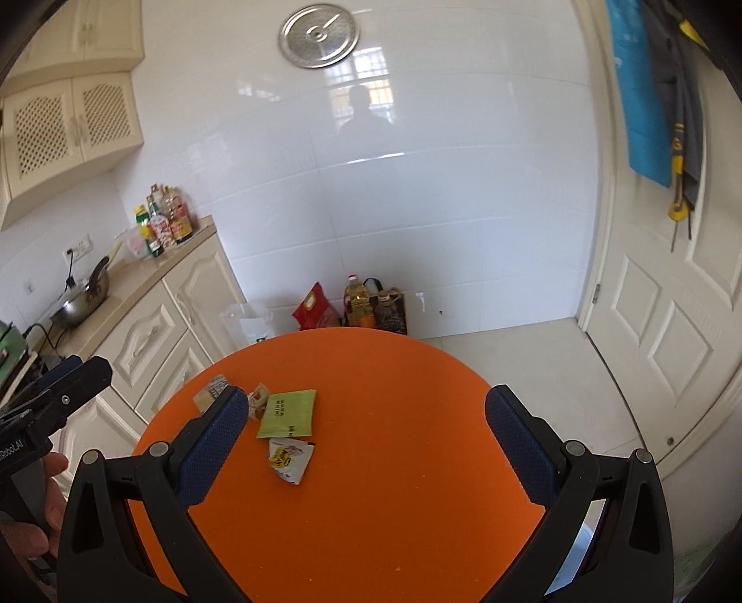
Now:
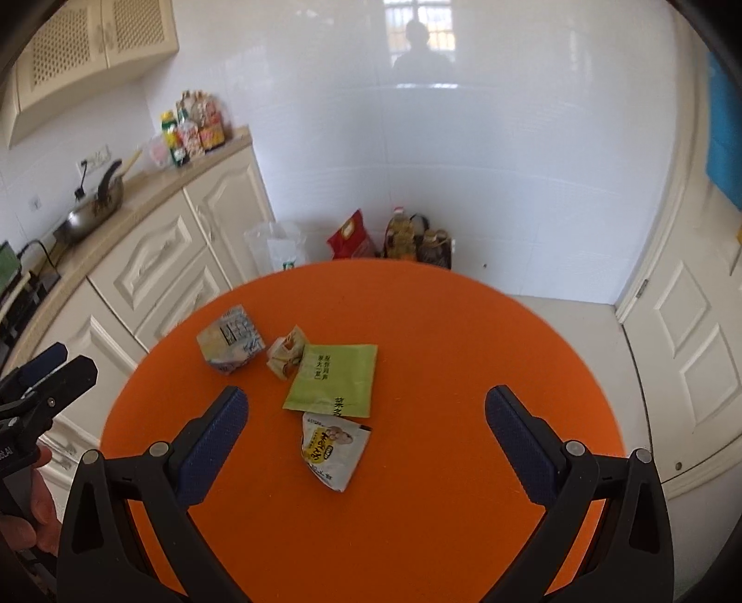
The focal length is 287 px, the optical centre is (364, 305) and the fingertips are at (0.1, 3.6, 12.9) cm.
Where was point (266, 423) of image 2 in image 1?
[246, 449]
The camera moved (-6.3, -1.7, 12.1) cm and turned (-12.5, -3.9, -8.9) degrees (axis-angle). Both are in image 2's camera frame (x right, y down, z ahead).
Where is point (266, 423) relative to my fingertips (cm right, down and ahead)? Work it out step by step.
Match in image 1: (246, 449)
Lens distortion: too large to triangulate
Estimated depth ≈ 23.4 cm
Right of the camera ≈ -8.9 cm
Down from the camera ≈ 10.7 cm
Offset = (right, down, depth) − fingertips = (-8.9, 10.7, 23.4) − (0.1, 3.6, 12.9) = (-9.0, 7.1, 10.5) cm
Would the fingertips close on that exact spot? no
